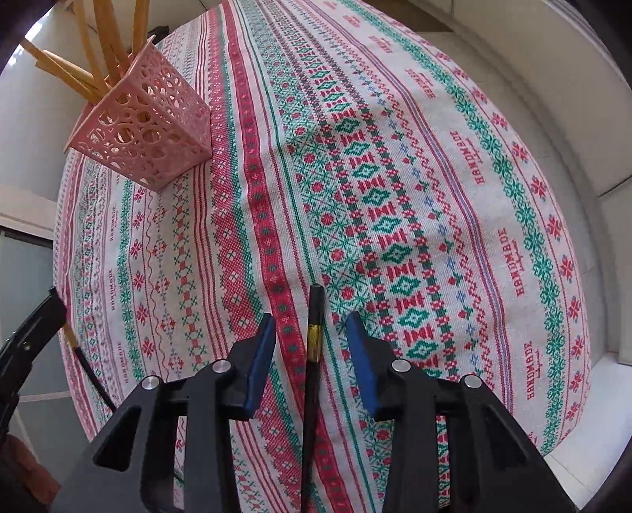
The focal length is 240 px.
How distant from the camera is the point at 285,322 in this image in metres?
0.14

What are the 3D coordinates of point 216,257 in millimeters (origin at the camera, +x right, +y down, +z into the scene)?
(-65, -2, 156)

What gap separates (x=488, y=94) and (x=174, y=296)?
0.999 ft

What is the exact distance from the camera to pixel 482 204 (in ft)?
0.39

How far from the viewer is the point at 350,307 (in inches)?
5.10

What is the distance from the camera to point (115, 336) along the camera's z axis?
6.78 inches

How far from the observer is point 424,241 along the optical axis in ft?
0.41

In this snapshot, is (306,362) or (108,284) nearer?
(306,362)

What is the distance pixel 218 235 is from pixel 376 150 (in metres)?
0.12

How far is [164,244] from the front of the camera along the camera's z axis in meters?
0.17

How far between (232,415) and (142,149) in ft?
0.58

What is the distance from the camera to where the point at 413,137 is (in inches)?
5.33

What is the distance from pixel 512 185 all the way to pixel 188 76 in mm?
354

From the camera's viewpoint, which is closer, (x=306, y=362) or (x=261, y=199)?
(x=306, y=362)

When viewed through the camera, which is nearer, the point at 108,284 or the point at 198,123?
the point at 198,123

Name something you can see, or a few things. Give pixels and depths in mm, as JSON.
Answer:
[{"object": "holder", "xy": [145, 138], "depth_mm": 125}]

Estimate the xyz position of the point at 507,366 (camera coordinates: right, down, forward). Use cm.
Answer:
(11.7, 6.3, 9.9)

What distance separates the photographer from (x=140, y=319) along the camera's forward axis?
0.544 feet
